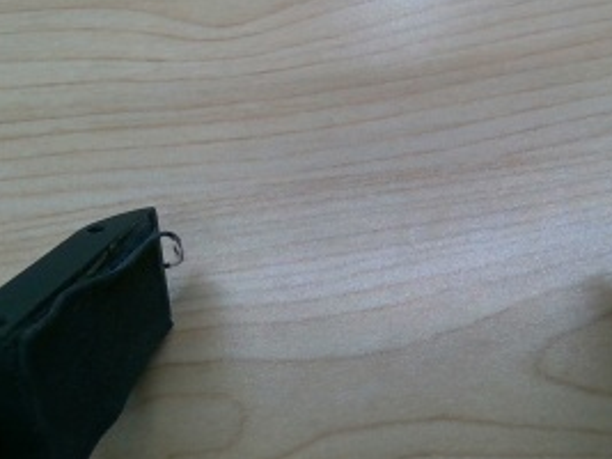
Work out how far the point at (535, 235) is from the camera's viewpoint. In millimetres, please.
125 millimetres
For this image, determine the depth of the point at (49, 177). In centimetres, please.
14.9 centimetres
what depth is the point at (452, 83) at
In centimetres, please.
14.8 centimetres
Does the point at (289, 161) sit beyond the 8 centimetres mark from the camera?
Yes
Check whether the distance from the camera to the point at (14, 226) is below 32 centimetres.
Yes
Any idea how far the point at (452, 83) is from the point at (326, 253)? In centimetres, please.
6.7 centimetres
